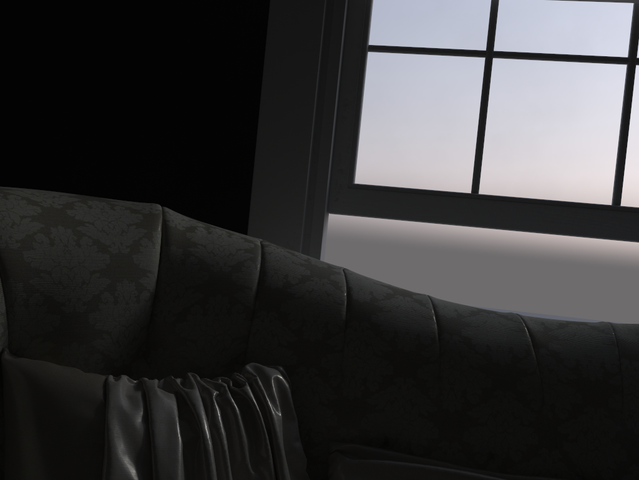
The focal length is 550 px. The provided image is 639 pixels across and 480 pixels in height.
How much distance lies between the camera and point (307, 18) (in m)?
1.75

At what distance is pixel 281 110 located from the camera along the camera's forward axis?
69.2 inches

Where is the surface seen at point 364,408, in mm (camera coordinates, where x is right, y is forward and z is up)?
(93, 1139, -324)

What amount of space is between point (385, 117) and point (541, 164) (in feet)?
1.70

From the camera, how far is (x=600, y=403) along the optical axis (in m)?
1.12

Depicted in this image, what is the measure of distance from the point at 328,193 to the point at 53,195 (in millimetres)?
882

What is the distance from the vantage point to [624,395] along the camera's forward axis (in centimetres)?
112

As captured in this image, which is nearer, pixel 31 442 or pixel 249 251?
pixel 31 442

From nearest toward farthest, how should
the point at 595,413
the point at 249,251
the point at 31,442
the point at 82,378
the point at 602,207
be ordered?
1. the point at 31,442
2. the point at 82,378
3. the point at 595,413
4. the point at 249,251
5. the point at 602,207

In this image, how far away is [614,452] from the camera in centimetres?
108

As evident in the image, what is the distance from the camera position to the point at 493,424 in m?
1.12

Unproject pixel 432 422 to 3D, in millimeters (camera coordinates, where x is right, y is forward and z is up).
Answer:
(228, 1122, -348)

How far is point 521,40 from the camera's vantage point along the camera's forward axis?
1757 mm

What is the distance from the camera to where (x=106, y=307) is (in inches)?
41.6

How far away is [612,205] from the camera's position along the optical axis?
1.70m

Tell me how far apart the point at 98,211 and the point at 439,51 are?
1.20 meters

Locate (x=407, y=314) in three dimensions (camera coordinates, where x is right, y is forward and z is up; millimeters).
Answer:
(197, 1244, -141)

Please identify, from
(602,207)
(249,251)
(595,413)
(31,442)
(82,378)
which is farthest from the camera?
(602,207)

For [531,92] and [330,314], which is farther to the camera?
[531,92]

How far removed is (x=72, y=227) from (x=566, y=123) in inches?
57.7

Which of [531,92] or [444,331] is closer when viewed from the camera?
[444,331]

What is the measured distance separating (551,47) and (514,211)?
1.74ft

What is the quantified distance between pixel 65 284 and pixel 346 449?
62 centimetres
